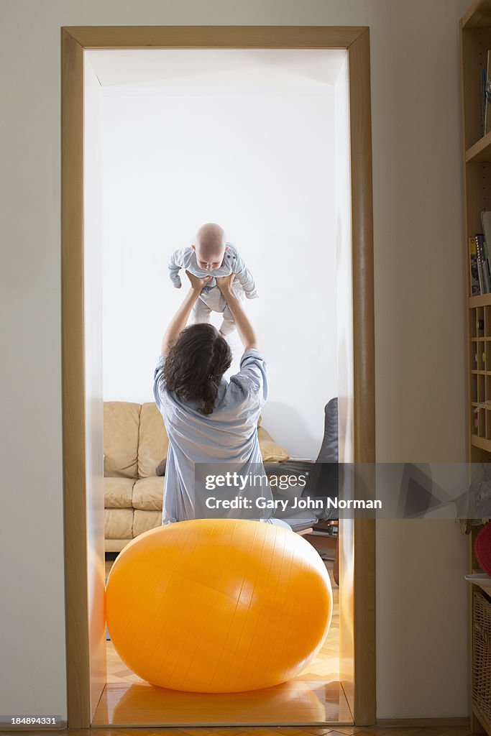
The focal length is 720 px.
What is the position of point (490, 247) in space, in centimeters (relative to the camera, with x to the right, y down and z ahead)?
(76, -37, 224)

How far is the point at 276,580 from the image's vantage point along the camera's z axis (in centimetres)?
240

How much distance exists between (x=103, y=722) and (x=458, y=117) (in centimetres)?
229

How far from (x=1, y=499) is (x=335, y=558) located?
2.12m

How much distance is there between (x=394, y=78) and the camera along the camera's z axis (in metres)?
2.38

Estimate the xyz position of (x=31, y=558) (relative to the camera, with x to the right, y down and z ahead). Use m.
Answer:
(-0.70, 0.62, 2.35)

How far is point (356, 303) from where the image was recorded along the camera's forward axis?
2.37m

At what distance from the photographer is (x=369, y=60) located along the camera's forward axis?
236cm

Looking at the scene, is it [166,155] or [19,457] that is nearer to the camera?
[19,457]

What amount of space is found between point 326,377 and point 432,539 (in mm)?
2941

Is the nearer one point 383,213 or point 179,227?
point 383,213

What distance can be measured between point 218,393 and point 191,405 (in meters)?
0.12

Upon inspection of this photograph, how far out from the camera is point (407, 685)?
239cm

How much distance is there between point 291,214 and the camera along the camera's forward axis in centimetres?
535

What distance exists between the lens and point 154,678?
245 centimetres

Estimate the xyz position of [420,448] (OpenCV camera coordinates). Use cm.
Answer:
(58, 27, 239)

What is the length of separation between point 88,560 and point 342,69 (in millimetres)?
1859

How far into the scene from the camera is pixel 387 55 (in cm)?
237

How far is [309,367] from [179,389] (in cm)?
253

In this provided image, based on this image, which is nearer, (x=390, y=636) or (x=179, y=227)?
(x=390, y=636)

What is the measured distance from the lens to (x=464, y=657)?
94.4 inches
